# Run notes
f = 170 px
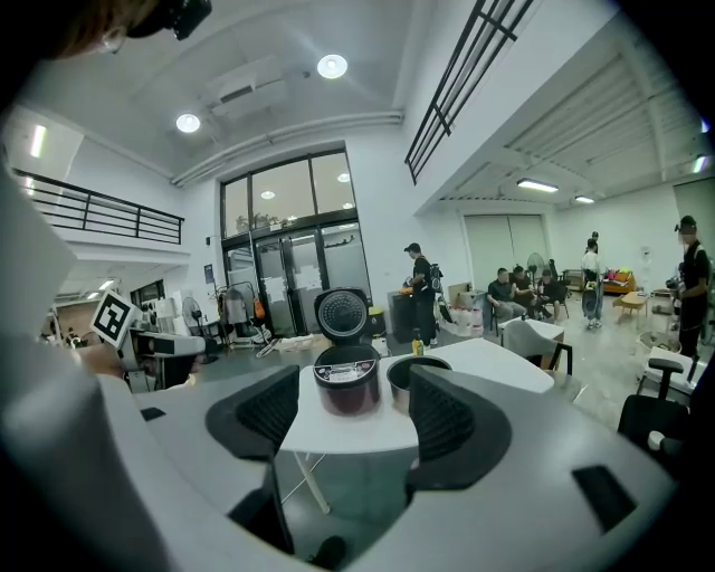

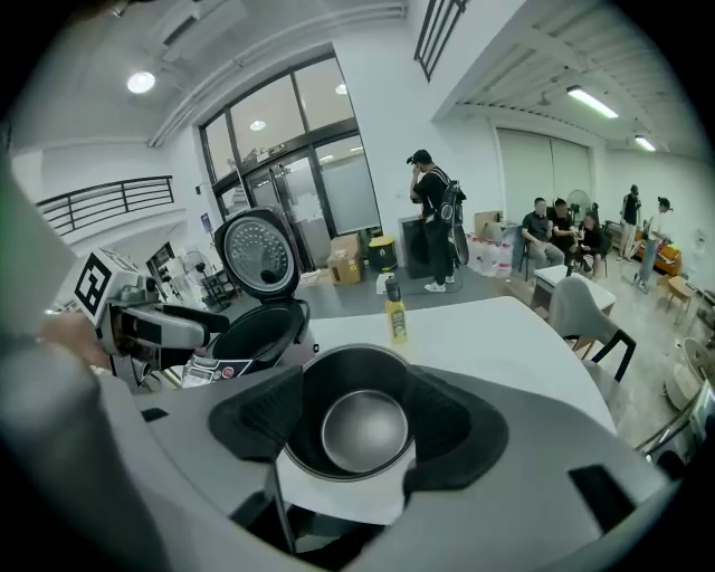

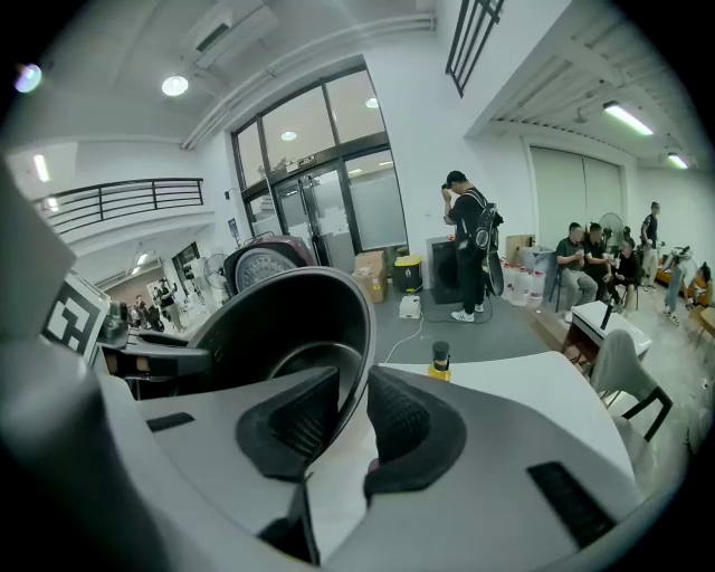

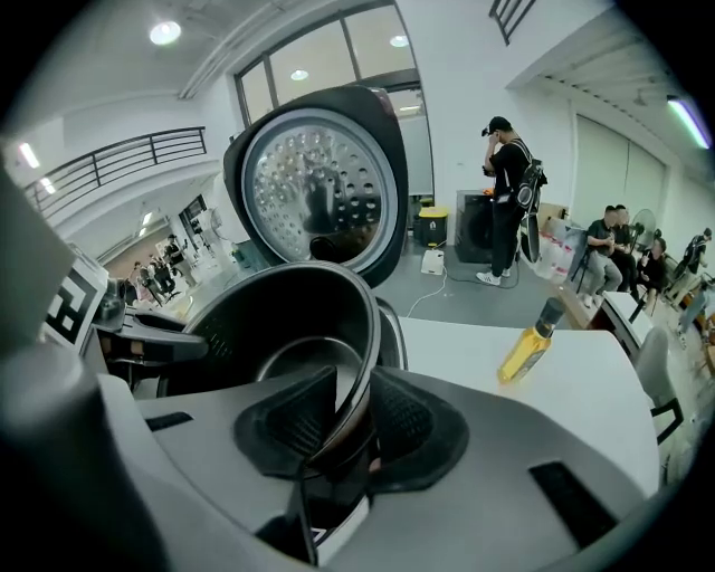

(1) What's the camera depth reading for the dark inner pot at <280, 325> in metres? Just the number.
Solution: 0.20
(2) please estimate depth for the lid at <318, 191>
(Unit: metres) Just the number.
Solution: 0.20
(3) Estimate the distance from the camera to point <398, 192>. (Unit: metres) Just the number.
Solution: 0.16
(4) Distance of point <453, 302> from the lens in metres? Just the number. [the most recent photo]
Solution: 1.47
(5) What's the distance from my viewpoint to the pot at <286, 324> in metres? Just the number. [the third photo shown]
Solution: 0.20
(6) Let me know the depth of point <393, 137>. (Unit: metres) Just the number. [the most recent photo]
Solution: 0.12
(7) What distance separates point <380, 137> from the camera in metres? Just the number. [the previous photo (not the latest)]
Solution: 2.35
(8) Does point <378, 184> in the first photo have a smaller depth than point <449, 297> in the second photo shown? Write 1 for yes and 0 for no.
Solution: 0
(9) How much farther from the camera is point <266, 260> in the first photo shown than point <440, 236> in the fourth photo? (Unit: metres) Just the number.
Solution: 1.45
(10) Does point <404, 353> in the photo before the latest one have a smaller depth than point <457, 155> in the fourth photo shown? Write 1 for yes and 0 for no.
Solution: 1
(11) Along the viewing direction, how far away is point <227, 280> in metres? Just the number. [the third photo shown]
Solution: 0.37
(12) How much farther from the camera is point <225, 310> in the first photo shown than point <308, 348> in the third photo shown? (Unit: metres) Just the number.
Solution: 2.95
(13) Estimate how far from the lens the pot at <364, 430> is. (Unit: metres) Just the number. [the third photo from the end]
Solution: 0.29
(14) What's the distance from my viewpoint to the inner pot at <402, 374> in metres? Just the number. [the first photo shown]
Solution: 0.64
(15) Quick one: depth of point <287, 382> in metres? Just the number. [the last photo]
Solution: 0.08
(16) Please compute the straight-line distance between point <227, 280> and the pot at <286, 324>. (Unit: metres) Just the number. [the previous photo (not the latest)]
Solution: 0.30
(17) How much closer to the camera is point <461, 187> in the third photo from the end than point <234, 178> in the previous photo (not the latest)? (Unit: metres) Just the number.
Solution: 0.82
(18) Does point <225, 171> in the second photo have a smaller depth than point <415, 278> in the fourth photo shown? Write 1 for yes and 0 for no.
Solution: 0
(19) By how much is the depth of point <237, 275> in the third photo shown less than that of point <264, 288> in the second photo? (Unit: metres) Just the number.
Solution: 0.13
